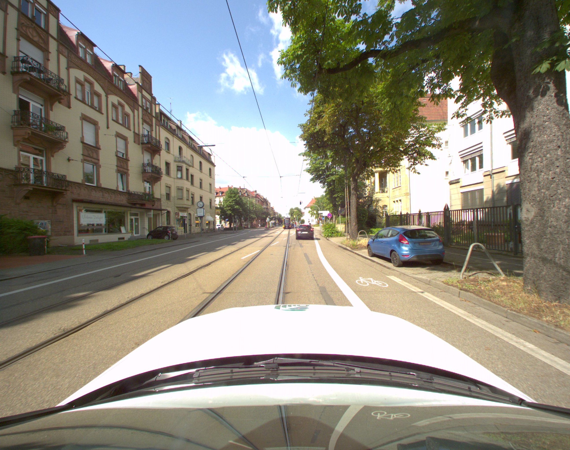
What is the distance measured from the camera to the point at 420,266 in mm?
7658

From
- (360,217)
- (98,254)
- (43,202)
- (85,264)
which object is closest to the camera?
(85,264)

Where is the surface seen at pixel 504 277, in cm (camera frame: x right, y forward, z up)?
(518, 512, -127)

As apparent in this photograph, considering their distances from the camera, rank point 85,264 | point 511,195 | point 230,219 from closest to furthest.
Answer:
point 85,264, point 511,195, point 230,219

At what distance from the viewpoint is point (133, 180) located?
2367 centimetres

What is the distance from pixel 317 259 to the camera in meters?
9.15

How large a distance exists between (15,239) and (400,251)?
65.3 ft

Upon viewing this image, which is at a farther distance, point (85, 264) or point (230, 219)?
point (230, 219)

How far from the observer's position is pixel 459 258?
8163 millimetres

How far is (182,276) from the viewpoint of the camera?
6.64 meters

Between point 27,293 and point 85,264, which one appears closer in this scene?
point 27,293

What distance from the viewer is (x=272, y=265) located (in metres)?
8.10

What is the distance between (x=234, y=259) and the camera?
947 cm

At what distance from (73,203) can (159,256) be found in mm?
12225

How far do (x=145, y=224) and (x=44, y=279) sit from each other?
68.8ft

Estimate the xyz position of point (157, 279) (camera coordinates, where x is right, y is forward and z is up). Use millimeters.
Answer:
(-3894, 6297, -1618)

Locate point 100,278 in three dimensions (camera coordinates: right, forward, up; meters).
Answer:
(-5.89, 6.67, -1.68)

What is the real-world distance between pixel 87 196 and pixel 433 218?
26629 millimetres

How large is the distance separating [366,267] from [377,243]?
2050 mm

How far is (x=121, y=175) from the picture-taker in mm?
24347

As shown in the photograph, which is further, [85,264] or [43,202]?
[43,202]

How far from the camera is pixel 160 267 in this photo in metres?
8.04

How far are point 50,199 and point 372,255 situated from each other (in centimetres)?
2211
